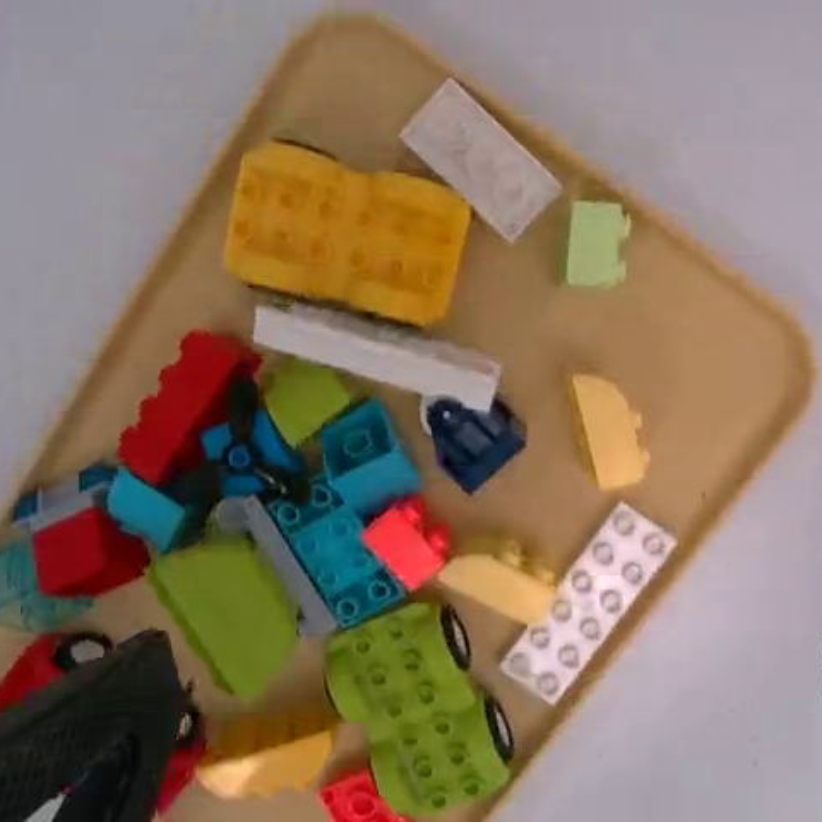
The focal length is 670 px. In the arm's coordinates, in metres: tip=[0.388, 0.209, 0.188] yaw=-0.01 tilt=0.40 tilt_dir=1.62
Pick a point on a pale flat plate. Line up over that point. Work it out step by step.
Pale flat plate: at (482, 158)
Going straight down, the gripper lands at: (515, 465)
Offset right in the image ~ -0.012 m
Offset up in the image ~ 0.132 m
Image right, in the arm's axes = (cos(yaw), sin(yaw)) = (cos(-0.01), sin(-0.01)) = (1.000, -0.010)
Image up, in the arm's axes = (-sin(yaw), cos(yaw)) = (0.010, 1.000)
Move = offset right * image right + offset up * image up = -0.012 * (1.000, -0.010) + 0.132 * (0.010, 1.000) = (-0.011, 0.132) m
Target = tip + move = (0.388, 0.209) + (-0.011, 0.132) = (0.377, 0.341) m
Distance to move = sqrt((-0.011)**2 + 0.132**2) = 0.132 m
Lined up before the move (within 0.02 m)? 0.132 >= 0.02, so no
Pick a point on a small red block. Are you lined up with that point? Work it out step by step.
Small red block: at (406, 540)
Going straight down, the gripper lands at: (515, 465)
Offset right in the image ~ -0.045 m
Offset up in the image ~ -0.027 m
Image right, in the arm's axes = (cos(yaw), sin(yaw)) = (cos(-0.01), sin(-0.01)) = (1.000, -0.010)
Image up, in the arm's axes = (-sin(yaw), cos(yaw)) = (0.010, 1.000)
Move = offset right * image right + offset up * image up = -0.045 * (1.000, -0.010) + (-0.027) * (0.010, 1.000) = (-0.045, -0.027) m
Target = tip + move = (0.388, 0.209) + (-0.045, -0.027) = (0.343, 0.182) m
Distance to move = sqrt((-0.045)**2 + (-0.027)**2) = 0.052 m
Lined up (within 0.02 m)? 0.052 >= 0.02, so no
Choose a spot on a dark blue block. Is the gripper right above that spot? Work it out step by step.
Dark blue block: at (473, 440)
Going straight down, the gripper lands at: (515, 465)
Offset right in the image ~ -0.016 m
Offset up in the image ~ 0.015 m
Image right, in the arm's axes = (cos(yaw), sin(yaw)) = (cos(-0.01), sin(-0.01)) = (1.000, -0.010)
Image up, in the arm's axes = (-sin(yaw), cos(yaw)) = (0.010, 1.000)
Move = offset right * image right + offset up * image up = -0.016 * (1.000, -0.010) + 0.015 * (0.010, 1.000) = (-0.016, 0.015) m
Target = tip + move = (0.388, 0.209) + (-0.016, 0.015) = (0.372, 0.224) m
Distance to move = sqrt((-0.016)**2 + 0.015**2) = 0.022 m
Lined up (within 0.02 m)? 0.022 >= 0.02, so no
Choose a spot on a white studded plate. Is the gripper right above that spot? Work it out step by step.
White studded plate: at (589, 600)
Going straight down, the gripper lands at: (515, 465)
Offset right in the image ~ 0.035 m
Offset up in the image ~ -0.062 m
Image right, in the arm's axes = (cos(yaw), sin(yaw)) = (cos(-0.01), sin(-0.01)) = (1.000, -0.010)
Image up, in the arm's axes = (-sin(yaw), cos(yaw)) = (0.010, 1.000)
Move = offset right * image right + offset up * image up = 0.035 * (1.000, -0.010) + (-0.062) * (0.010, 1.000) = (0.034, -0.062) m
Target = tip + move = (0.388, 0.209) + (0.034, -0.062) = (0.422, 0.147) m
Distance to move = sqrt(0.034**2 + (-0.062)**2) = 0.071 m
Lined up (within 0.02 m)? 0.071 >= 0.02, so no
